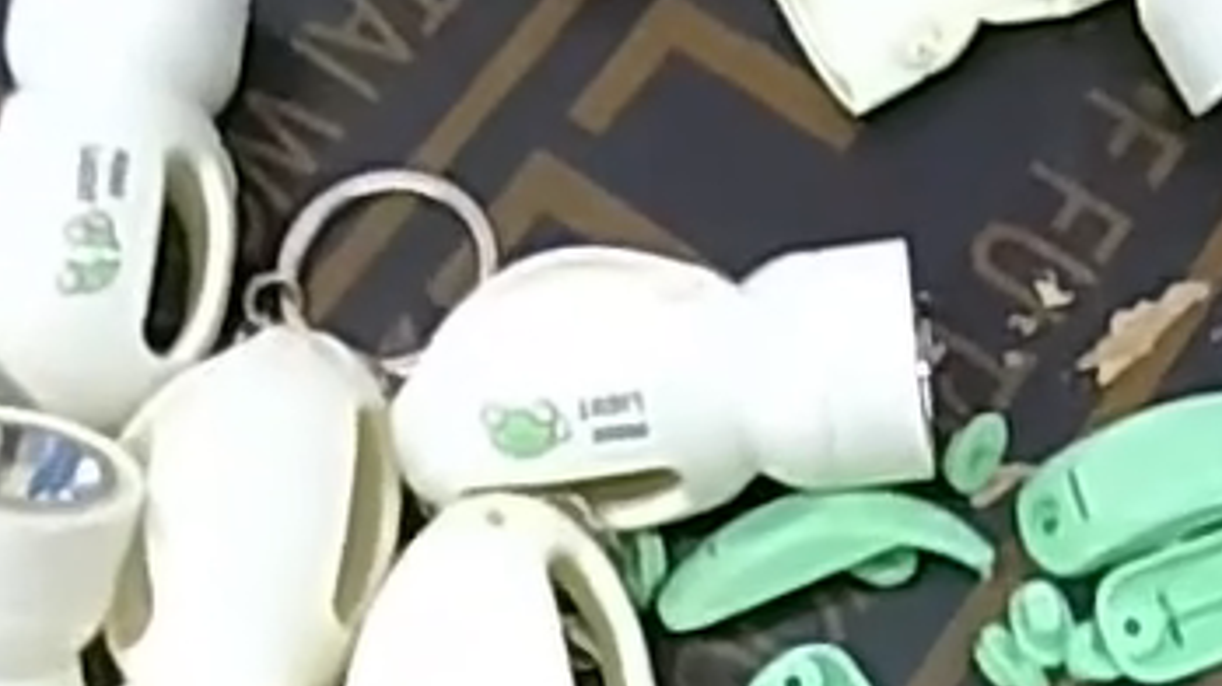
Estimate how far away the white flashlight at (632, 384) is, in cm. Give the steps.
Edges: (391, 402), (932, 391)
True size: about 6.8 cm
Apparent size = sqrt((932 - 391)^2 + (402 - 391)^2) = 541 px
Focal length: about 2130 px
Depth = focal length * true size / apparent size = 2130 * 6.8 / 541 = 26.8 cm
